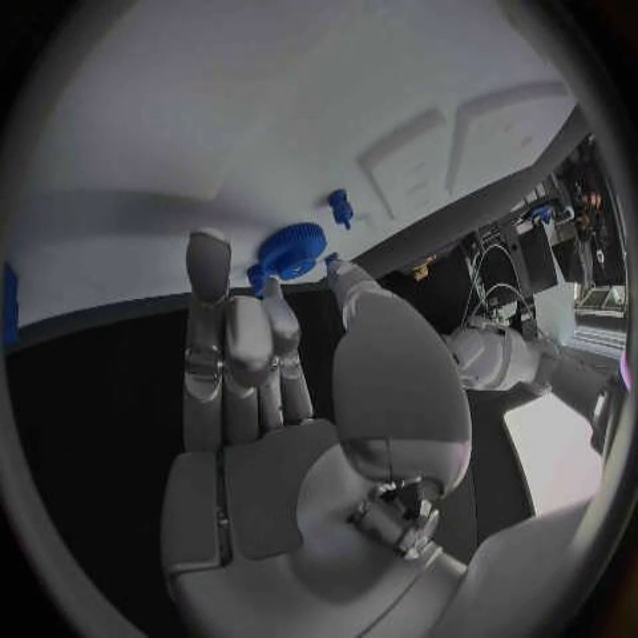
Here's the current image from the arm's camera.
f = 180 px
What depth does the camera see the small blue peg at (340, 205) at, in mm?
106
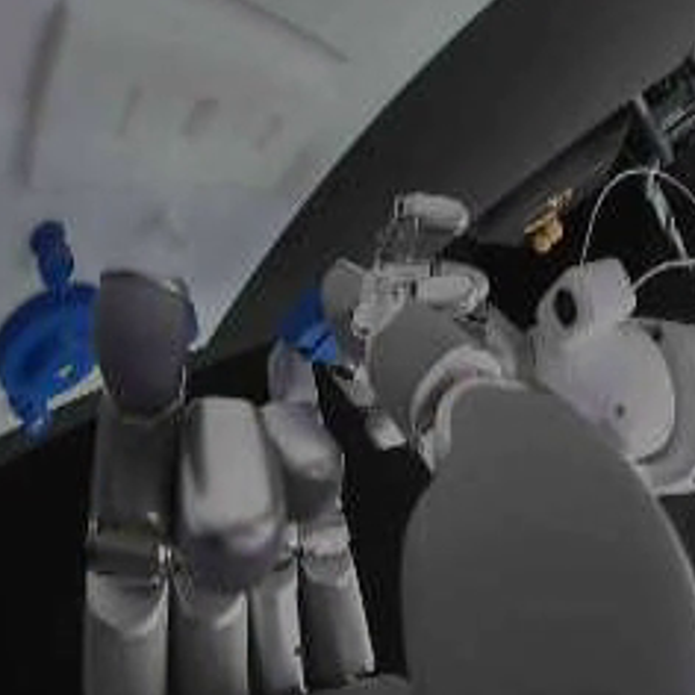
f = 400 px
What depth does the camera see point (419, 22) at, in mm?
162
